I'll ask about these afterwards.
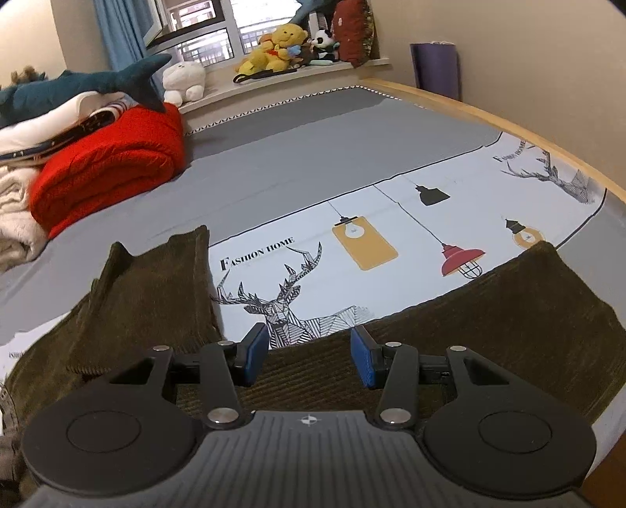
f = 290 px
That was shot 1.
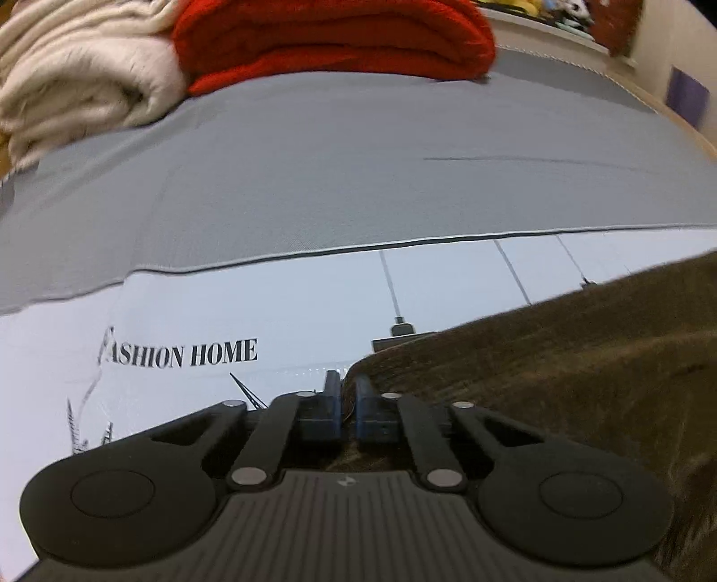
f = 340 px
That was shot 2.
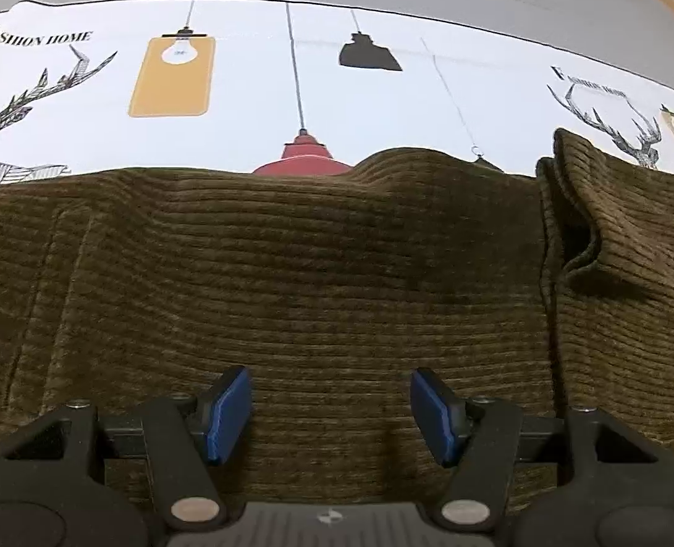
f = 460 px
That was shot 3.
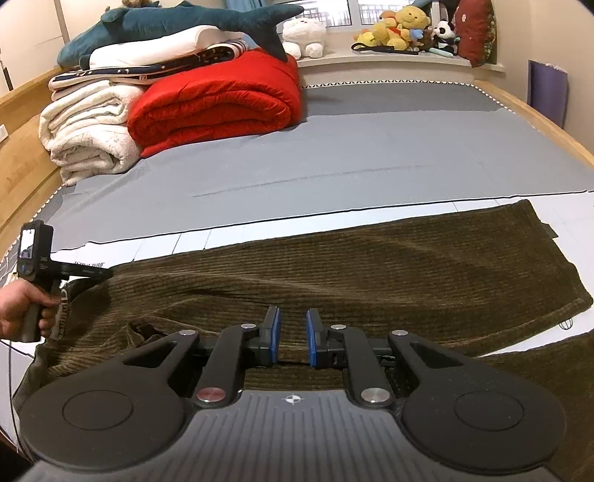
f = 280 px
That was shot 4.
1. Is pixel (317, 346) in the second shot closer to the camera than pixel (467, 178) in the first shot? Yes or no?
yes
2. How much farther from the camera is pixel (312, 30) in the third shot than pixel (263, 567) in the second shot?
375 mm
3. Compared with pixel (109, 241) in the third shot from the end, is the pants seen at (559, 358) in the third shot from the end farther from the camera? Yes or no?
no
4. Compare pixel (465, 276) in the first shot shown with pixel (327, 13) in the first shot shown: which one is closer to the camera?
pixel (465, 276) in the first shot shown
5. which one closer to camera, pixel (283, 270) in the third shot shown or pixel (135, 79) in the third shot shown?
pixel (283, 270) in the third shot shown
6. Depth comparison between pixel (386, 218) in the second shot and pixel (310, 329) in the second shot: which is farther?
pixel (386, 218) in the second shot
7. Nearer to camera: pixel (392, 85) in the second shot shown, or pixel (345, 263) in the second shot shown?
pixel (345, 263) in the second shot shown
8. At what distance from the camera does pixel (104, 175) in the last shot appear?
943 mm
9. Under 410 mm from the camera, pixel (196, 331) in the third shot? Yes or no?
yes
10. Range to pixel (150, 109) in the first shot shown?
868 mm
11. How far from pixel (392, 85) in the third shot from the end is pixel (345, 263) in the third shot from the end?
438 mm
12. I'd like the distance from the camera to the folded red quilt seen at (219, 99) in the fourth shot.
755 mm
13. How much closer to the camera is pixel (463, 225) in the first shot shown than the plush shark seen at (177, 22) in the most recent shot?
319 mm
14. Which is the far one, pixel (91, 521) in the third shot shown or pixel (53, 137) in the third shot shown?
pixel (53, 137) in the third shot shown
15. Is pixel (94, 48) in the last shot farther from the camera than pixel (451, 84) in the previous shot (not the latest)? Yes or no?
yes
